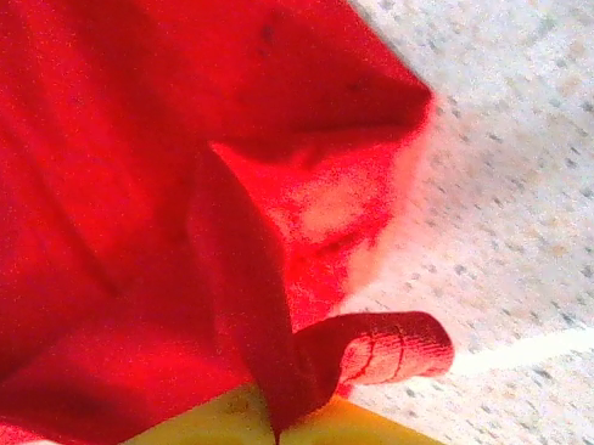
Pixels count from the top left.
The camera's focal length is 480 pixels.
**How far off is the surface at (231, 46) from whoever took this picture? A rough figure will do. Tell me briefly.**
172 mm, roughly.

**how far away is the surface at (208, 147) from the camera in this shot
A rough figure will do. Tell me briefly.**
Close to 185 mm.

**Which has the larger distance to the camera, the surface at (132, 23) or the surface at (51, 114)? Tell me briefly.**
The surface at (51, 114) is deeper.

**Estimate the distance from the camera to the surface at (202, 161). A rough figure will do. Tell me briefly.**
I'd say 189 mm.

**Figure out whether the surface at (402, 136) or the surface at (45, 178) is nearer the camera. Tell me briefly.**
The surface at (402, 136) is in front.

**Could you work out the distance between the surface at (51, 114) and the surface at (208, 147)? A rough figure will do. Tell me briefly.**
Roughly 92 mm in a straight line.

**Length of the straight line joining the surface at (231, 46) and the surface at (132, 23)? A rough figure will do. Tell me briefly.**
Straight line: 44 mm.

